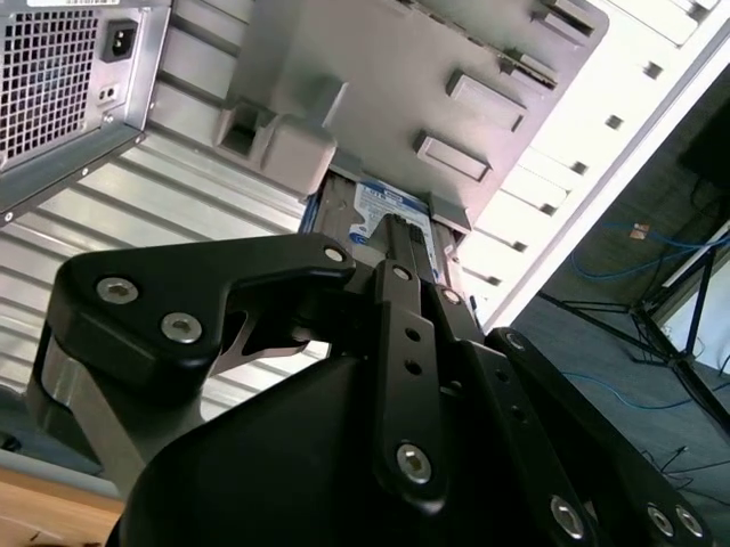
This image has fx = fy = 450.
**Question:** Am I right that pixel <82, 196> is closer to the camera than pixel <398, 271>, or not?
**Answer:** no

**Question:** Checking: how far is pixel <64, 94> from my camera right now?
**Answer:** ~24.9cm

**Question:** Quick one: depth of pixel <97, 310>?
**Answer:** ~7.0cm

